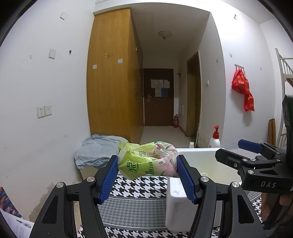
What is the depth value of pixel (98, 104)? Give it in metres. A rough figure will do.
1.38 m
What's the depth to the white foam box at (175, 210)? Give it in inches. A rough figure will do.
6 in
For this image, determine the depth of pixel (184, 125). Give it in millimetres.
3120 mm
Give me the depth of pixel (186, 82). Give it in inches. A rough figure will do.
109 in
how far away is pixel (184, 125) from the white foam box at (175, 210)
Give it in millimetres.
3145 mm
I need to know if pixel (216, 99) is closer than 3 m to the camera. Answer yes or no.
yes
